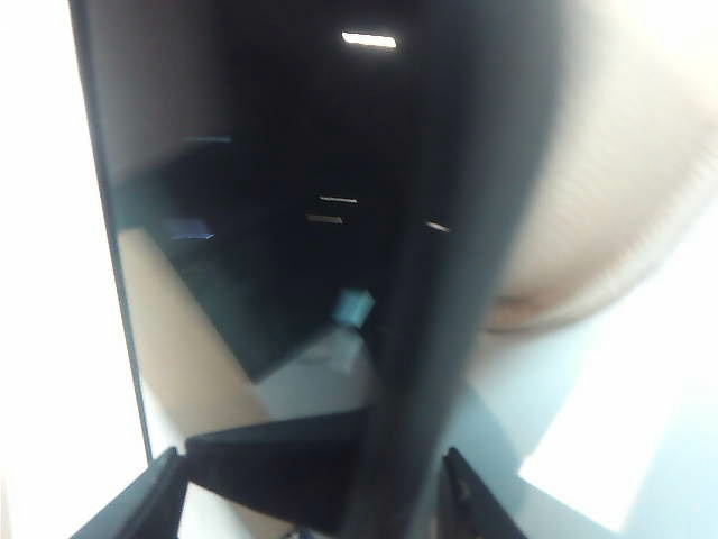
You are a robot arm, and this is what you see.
Prompt: Give the depth of point (677, 157) relative to the camera.
Response: 7.7 centimeters

Prompt: Give the depth of point (569, 374) relative to the camera.
Response: 8.9 centimeters

Prompt: Give the depth of point (29, 322) relative to the camera.
Response: 29.0 centimeters

Prompt: Give the depth of point (491, 194) relative to the camera.
Response: 10.3 centimeters

Prompt: Give the depth of point (487, 454) relative to the camera.
Response: 10.1 centimeters

